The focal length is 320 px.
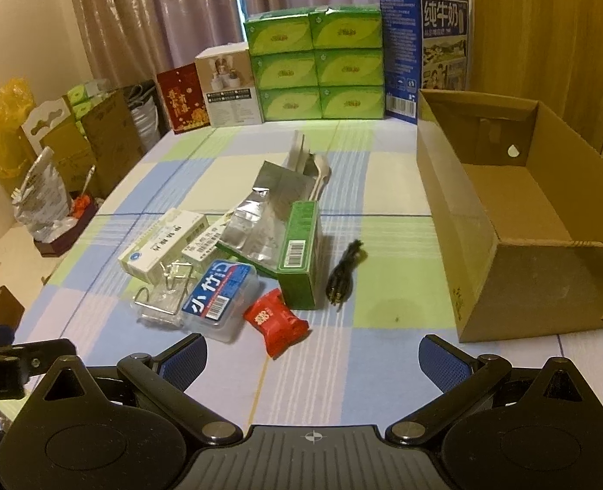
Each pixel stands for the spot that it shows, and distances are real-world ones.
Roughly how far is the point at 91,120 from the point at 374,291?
1257 millimetres

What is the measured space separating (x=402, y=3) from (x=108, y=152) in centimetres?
120.1

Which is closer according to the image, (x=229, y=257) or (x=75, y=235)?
(x=229, y=257)

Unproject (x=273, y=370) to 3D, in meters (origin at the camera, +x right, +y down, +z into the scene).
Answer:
(-0.026, 0.115, 0.281)

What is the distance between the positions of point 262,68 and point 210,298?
51.2 centimetres

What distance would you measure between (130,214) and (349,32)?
0.520 meters

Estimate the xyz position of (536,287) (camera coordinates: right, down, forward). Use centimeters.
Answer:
(18.5, 3.1, 20.5)

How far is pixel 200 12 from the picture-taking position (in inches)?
49.31

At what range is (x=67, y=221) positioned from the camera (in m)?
0.957

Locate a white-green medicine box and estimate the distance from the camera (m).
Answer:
(163,248), 0.395 m

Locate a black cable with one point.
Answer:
(345, 274)

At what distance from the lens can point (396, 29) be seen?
0.502m

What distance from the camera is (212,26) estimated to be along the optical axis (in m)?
1.304

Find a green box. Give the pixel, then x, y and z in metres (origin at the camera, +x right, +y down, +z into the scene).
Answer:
(301,254), at (0.000, 0.009, 0.308)

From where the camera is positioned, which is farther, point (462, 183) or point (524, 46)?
point (524, 46)

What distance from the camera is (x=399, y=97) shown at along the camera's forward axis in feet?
1.975

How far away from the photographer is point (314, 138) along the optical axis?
61.0 cm

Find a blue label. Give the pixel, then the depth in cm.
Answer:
(223, 300), 30.8 cm

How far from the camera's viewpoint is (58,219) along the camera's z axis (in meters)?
0.968

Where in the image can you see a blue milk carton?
(422, 56)

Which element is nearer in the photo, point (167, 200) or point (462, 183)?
point (462, 183)

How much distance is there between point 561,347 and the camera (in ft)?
0.780

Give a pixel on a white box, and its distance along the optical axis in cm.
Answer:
(228, 90), 64.6 cm
